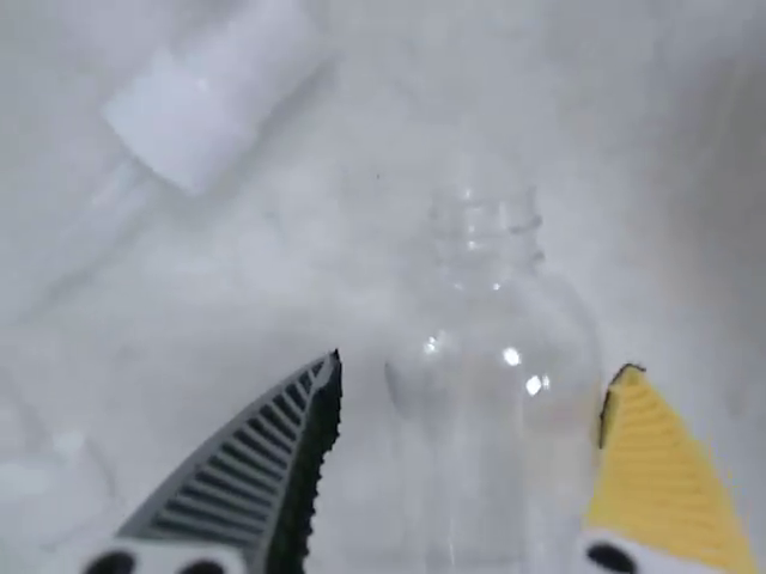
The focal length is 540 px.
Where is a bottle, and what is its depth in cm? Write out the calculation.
Position in the image: (493, 377)
Edge pixels: (387, 362), (597, 360)
Apparent span = sqrt((597 - 387)^2 + (362 - 360)^2) = 210 px
Physical span: about 5.0 cm
Distance = focal length * physical span / apparent span = 540 * 5.0 / 210 = 12.9 cm
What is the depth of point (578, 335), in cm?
12.5
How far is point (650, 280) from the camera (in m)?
0.125
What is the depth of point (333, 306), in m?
0.134
